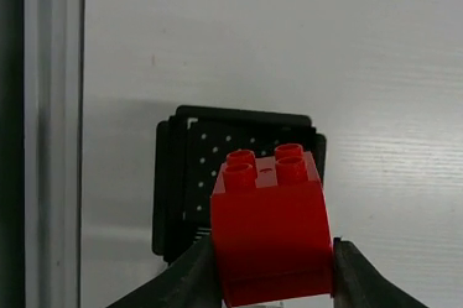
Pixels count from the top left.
(1) Before I go further, how long is the red brick seen at (271, 225)? Answer in inches. Round it.
Solution: 2 in.
(2) Can you tell whether the red brick seen at (271, 225) is broader than 3 in? Reply YES or NO.
Solution: NO.
(3) How far is the red brick seen at (271, 225) from where the picture was taken? Answer in inches. Round it.
Solution: 5 in.
